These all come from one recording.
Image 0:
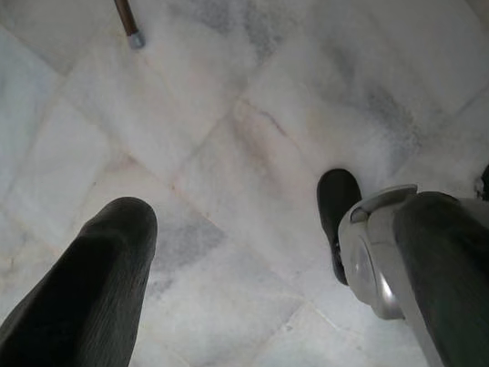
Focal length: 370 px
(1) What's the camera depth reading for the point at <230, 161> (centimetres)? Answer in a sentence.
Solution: From the look of it, the point at <230, 161> is 62 centimetres from the camera.
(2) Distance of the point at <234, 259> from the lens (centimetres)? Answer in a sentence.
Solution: The depth at the point at <234, 259> is 63 centimetres.
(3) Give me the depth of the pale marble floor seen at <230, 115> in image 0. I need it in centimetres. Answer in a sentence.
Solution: From the lens, the pale marble floor seen at <230, 115> in image 0 is about 61 centimetres away.
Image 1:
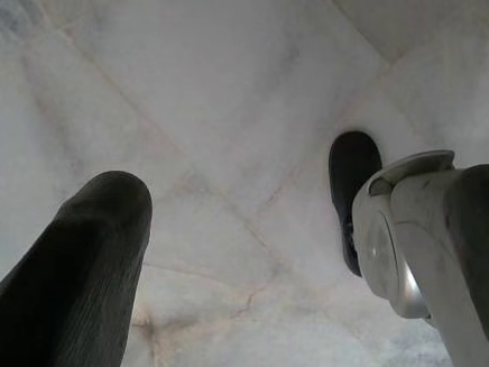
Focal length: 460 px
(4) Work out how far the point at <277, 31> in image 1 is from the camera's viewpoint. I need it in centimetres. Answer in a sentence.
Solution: The point at <277, 31> in image 1 lies at roughly 57 centimetres from the camera.
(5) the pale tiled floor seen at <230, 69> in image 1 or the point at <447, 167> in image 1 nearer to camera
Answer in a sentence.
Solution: Measured from the camera, the closer of the pale tiled floor seen at <230, 69> in image 1 and the point at <447, 167> in image 1 is the point at <447, 167> in image 1.
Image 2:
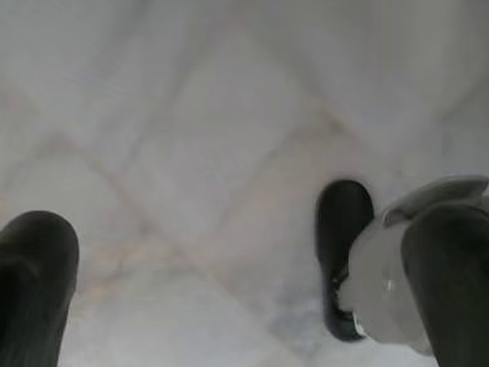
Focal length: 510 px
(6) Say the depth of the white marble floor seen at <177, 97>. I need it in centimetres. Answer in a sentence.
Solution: The white marble floor seen at <177, 97> has a depth from the camera of 61 centimetres.
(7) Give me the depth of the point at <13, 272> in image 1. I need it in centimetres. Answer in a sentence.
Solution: The camera sees the point at <13, 272> in image 1 at a depth of 7 centimetres.
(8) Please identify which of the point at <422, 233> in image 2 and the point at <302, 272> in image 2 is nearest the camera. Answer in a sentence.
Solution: Between the point at <422, 233> in image 2 and the point at <302, 272> in image 2, the one more in the foreground is the point at <422, 233> in image 2.
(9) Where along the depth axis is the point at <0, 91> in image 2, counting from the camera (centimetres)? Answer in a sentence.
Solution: The point at <0, 91> in image 2 has a depth from the camera of 63 centimetres.
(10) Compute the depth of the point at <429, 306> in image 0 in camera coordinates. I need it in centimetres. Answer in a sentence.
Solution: The z-distance from the camera to the point at <429, 306> in image 0 is 8 centimetres.
